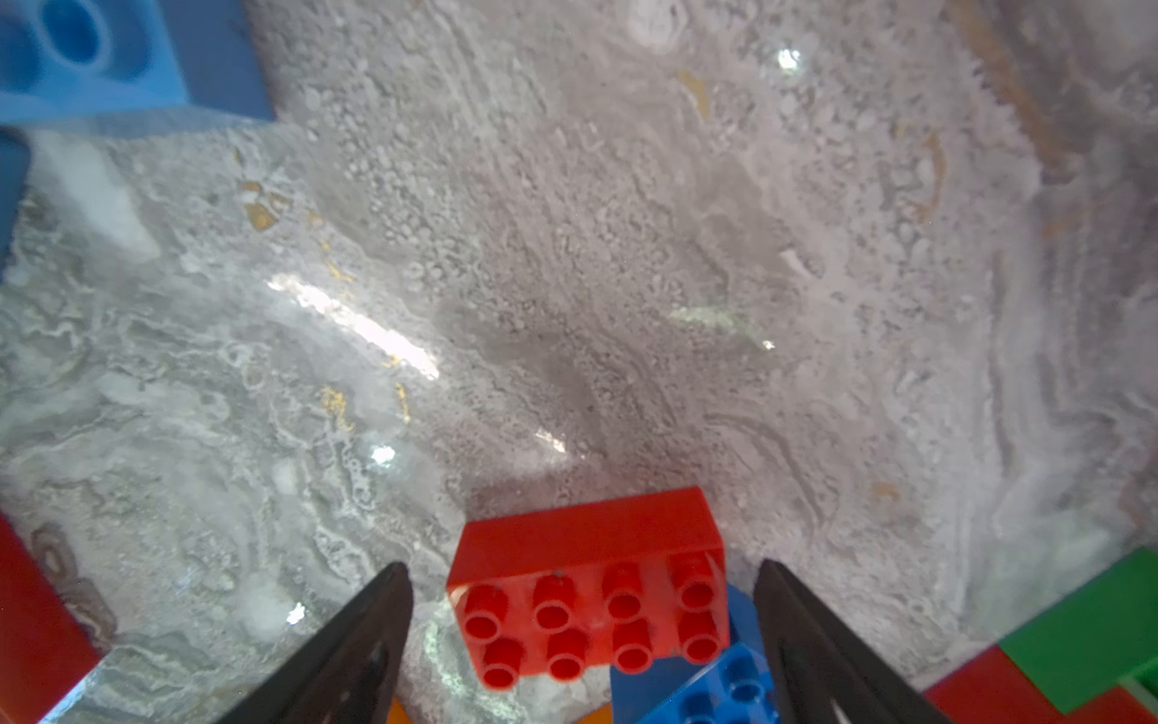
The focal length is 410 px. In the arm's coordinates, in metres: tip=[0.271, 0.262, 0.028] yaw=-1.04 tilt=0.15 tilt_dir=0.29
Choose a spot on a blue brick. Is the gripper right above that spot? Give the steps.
Blue brick: at (126, 69)
Where the gripper would land: (582, 586)
Offset right in the picture ≈ -0.064 m
Offset up in the picture ≈ 0.096 m
Picture right, in the arm's axes = (cos(yaw), sin(yaw)) = (cos(-1.04), sin(-1.04)) = (0.506, -0.862)
Picture up, in the arm's axes = (-sin(yaw), cos(yaw)) = (0.862, 0.506)
Move = offset right · picture right + offset up · picture up = -0.064 · (0.506, -0.862) + 0.096 · (0.862, 0.506) = (0.050, 0.104) m
Target = tip + move = (0.271, 0.262) + (0.050, 0.104) = (0.321, 0.366) m
Length of the move = √(0.050² + 0.104²) = 0.115 m
Lined up (within 0.02 m)? 0.115 ≥ 0.02, so no
